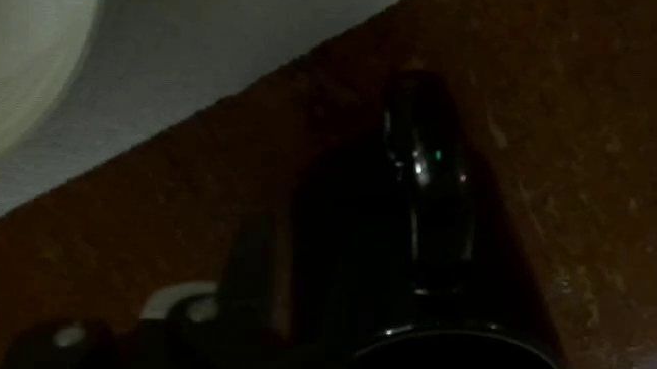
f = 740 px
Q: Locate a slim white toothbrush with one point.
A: slim white toothbrush not visible
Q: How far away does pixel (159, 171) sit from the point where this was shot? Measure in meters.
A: approx. 0.270 m
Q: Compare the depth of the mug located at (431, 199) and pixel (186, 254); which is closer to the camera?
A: the mug located at (431, 199)
